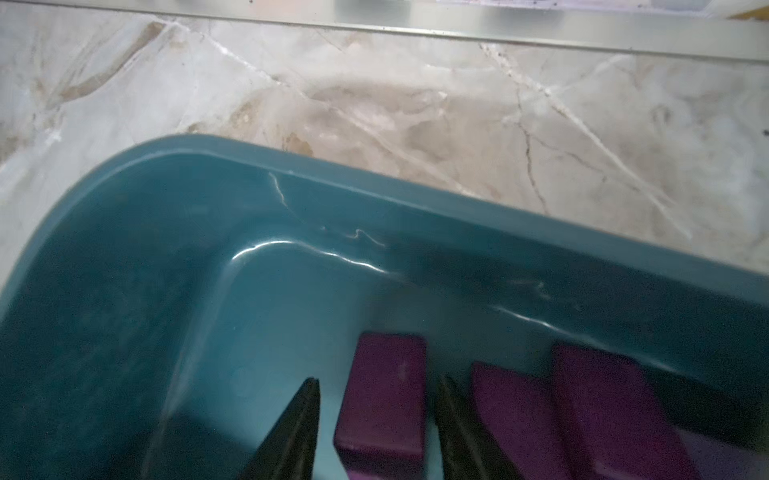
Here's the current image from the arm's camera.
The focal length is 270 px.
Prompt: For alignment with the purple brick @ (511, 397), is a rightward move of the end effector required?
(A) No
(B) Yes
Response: (B) Yes

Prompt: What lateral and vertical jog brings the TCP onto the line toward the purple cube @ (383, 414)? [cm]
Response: 0.1 cm right, then 0.1 cm down

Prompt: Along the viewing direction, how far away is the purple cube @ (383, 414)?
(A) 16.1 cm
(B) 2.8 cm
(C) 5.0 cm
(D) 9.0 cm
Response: (D) 9.0 cm

